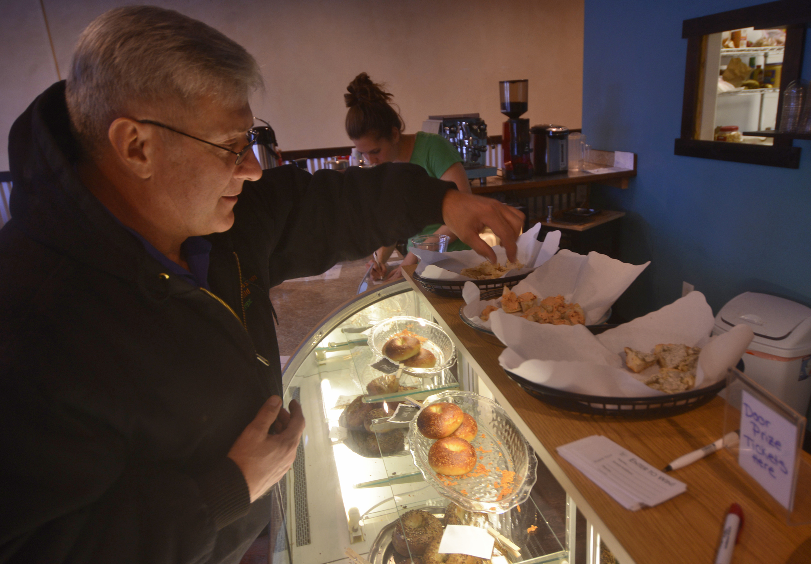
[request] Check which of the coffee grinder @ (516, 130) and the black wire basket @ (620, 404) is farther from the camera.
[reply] the coffee grinder
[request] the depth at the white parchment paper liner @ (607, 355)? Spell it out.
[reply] seventy-eight centimetres
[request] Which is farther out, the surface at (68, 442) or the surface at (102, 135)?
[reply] the surface at (102, 135)
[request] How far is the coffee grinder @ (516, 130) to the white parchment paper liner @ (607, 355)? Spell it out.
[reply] two hundred fifty-two centimetres
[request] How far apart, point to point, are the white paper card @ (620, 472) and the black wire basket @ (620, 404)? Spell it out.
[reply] nine centimetres
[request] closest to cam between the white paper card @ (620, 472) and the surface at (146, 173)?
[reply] the white paper card @ (620, 472)
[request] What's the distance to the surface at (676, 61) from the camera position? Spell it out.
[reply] two hundred seventy-two centimetres
